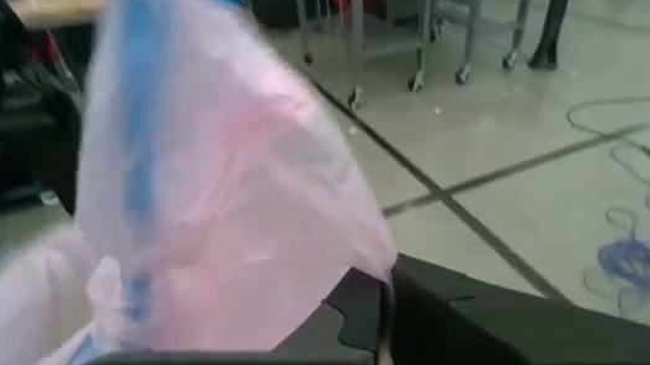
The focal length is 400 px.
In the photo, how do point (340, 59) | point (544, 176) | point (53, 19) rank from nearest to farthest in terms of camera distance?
point (53, 19) < point (544, 176) < point (340, 59)

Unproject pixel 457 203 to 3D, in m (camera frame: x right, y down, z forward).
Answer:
(0.714, 0.113, 2.112)

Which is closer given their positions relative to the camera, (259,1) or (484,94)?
(484,94)

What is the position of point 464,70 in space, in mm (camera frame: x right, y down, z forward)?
(1201, -959, 3397)

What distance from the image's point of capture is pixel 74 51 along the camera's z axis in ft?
10.264

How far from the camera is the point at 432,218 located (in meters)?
2.033

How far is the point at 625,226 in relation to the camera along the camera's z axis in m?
1.866

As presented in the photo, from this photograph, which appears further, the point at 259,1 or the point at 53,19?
the point at 259,1

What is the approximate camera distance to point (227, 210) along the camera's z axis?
0.104 metres

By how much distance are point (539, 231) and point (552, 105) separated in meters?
1.534

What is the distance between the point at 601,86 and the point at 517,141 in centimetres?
124.8

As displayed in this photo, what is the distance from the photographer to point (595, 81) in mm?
3236

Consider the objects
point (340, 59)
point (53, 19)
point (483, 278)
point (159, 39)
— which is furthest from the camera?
point (340, 59)

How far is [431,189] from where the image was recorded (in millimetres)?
2234

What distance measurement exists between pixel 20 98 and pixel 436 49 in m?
4.145

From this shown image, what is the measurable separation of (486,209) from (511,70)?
2068mm

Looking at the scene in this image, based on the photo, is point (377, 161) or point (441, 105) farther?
point (441, 105)

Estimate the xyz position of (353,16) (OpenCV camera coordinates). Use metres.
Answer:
(0.210, -1.188, 2.878)

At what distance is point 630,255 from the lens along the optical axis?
67.40 inches

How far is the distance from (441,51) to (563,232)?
8.896 feet

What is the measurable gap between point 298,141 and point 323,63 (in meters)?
4.061

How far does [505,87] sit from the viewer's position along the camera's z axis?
10.762 ft

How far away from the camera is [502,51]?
395.0 centimetres
